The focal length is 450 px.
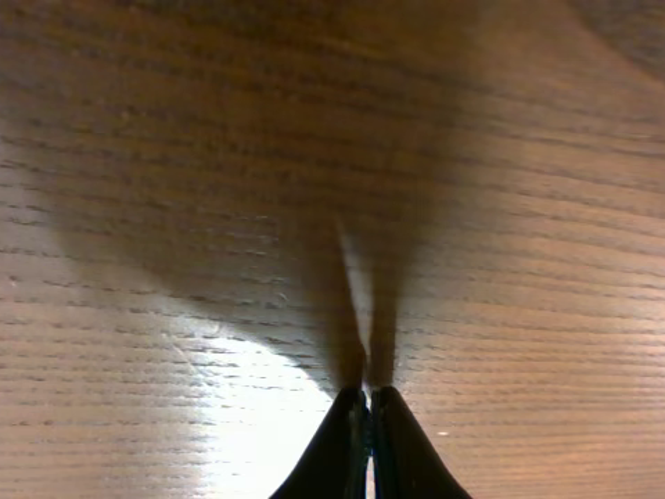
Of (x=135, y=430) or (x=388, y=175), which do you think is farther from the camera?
(x=135, y=430)

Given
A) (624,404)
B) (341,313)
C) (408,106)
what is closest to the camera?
(408,106)

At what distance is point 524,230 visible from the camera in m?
0.08

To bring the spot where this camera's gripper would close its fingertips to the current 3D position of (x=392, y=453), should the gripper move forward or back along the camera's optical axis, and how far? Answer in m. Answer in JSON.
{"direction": "back", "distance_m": 0.030}

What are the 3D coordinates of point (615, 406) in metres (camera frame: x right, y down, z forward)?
(0.076, 0.042, 0.114)

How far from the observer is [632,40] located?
2.39 inches

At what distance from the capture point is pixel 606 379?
0.11m

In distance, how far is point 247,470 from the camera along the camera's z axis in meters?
0.11

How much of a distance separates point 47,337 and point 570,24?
94mm

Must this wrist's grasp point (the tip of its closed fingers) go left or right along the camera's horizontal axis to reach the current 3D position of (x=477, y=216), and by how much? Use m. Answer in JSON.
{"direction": "right", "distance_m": 0.018}

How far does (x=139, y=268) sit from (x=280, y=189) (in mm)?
26

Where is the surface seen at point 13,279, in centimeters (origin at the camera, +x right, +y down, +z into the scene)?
(-4.8, 0.5, 7.2)

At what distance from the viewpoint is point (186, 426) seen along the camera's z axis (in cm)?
9.6

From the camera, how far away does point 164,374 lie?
3.41 inches

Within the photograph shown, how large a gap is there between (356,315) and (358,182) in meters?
0.03

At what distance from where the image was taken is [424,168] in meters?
0.07

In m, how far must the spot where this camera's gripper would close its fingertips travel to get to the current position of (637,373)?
0.07

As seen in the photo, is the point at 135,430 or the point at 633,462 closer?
the point at 135,430

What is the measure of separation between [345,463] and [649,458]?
0.13m

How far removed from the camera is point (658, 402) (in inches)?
4.56

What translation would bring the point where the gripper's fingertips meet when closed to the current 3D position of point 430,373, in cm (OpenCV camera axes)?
(1.4, -0.7, 0.1)

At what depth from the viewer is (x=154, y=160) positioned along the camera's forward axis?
2.51 inches

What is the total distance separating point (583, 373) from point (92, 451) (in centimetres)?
11.1

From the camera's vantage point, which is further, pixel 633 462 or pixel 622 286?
pixel 633 462

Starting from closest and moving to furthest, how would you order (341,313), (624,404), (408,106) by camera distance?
(408,106)
(341,313)
(624,404)

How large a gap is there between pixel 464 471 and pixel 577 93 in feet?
0.34

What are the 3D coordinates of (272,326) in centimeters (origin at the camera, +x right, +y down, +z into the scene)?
(-1.1, 1.4, 8.3)
